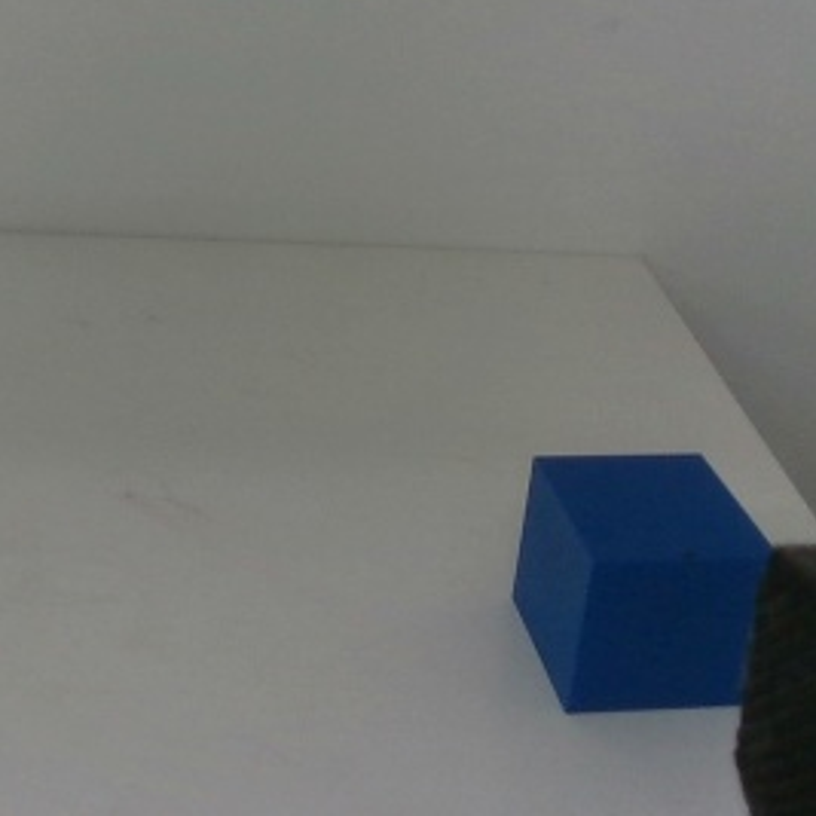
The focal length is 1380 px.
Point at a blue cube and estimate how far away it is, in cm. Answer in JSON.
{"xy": [643, 554], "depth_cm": 35.6}
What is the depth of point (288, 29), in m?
0.630
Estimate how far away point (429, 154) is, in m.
0.655
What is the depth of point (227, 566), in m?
0.430
